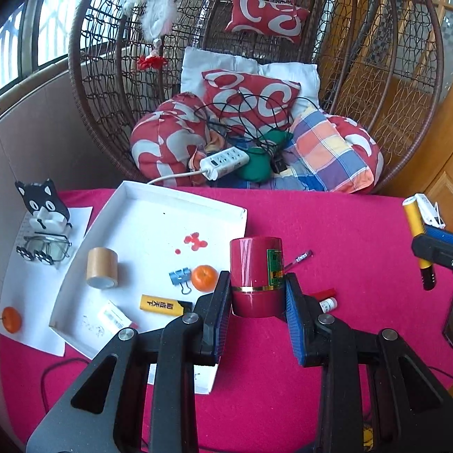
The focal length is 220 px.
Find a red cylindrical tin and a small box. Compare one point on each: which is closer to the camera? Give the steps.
Red cylindrical tin: at (255, 279), depth ≈ 10.1 cm
Small box: at (114, 315), depth ≈ 22.1 cm
Depths: 10.1 < 22.1
Answer: red cylindrical tin
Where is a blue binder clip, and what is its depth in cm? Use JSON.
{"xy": [181, 276], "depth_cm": 30.2}
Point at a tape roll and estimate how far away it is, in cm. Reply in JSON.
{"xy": [101, 268], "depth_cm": 24.1}
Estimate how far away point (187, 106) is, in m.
0.531
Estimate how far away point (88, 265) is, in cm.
23.7
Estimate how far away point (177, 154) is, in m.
0.416
